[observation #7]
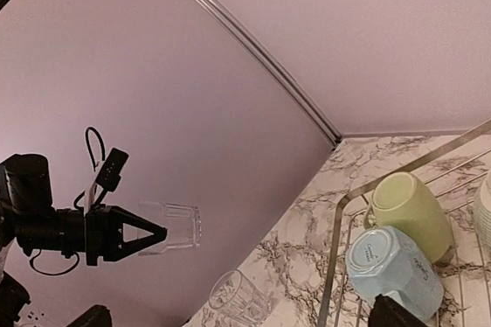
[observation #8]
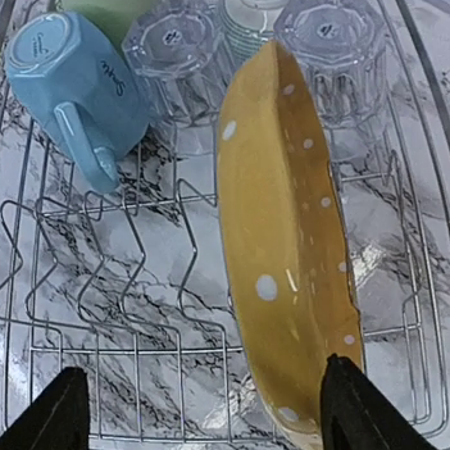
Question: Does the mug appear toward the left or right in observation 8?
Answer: left

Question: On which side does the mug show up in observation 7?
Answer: right

